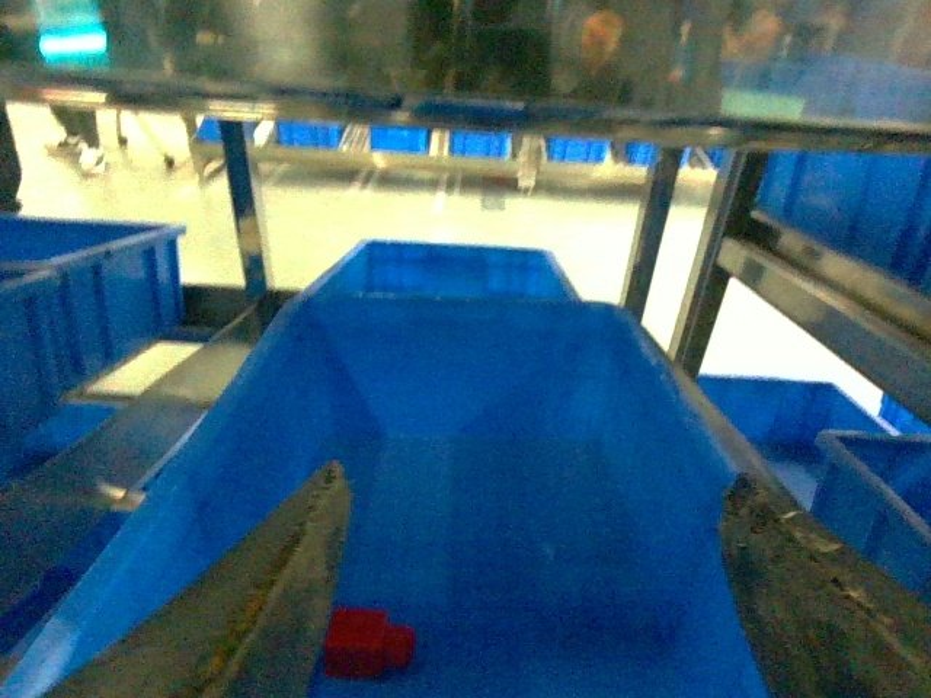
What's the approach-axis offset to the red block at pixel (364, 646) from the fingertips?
14 cm.

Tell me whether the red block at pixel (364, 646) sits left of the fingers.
Yep.

